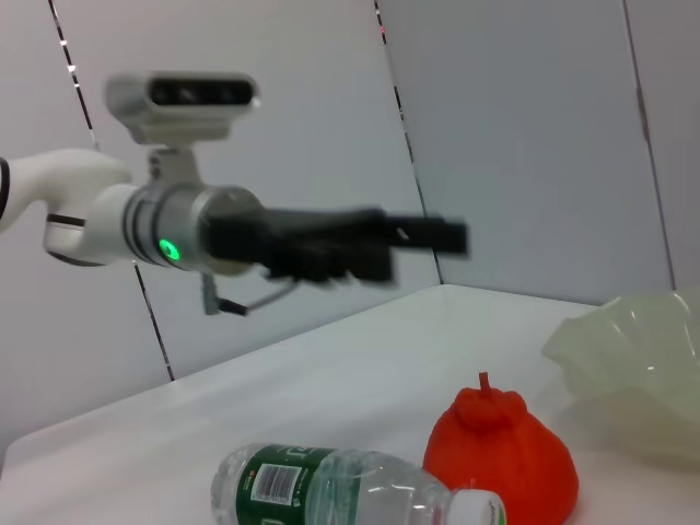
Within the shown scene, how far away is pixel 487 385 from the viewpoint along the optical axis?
390 mm

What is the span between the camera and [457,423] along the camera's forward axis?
377mm

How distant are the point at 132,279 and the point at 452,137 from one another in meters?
0.43

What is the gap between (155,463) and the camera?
589 millimetres

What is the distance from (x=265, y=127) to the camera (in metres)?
0.85

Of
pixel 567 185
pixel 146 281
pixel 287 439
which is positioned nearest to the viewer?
pixel 287 439

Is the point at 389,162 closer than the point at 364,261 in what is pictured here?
No

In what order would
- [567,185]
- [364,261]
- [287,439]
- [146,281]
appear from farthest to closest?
1. [146,281]
2. [567,185]
3. [287,439]
4. [364,261]

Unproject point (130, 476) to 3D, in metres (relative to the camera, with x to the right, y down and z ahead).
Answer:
(-0.194, 0.182, 0.572)

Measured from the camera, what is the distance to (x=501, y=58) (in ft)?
2.33

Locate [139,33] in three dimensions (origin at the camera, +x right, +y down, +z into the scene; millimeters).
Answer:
(-257, -272, 788)

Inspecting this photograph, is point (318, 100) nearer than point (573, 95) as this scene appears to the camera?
No

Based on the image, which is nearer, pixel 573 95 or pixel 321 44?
pixel 573 95

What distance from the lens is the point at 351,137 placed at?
2.950 feet

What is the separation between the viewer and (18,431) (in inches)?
30.33

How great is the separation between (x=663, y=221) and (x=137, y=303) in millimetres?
593

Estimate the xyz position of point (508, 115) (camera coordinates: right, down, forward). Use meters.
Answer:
(0.166, -0.163, 0.731)

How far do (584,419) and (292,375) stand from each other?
350 mm

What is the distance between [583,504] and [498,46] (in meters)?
0.50

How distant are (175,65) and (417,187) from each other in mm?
360

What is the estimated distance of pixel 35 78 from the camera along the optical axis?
750 millimetres

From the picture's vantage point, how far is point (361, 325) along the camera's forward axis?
0.86m

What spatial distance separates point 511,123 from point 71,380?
0.59m
